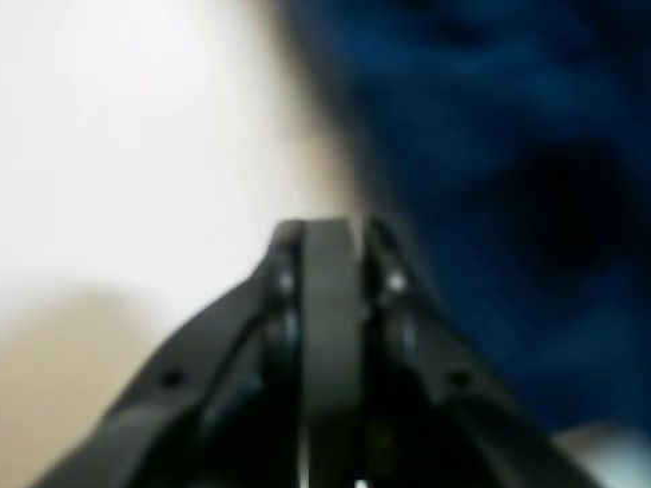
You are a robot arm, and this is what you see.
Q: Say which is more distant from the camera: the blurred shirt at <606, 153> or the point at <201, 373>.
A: the blurred shirt at <606, 153>
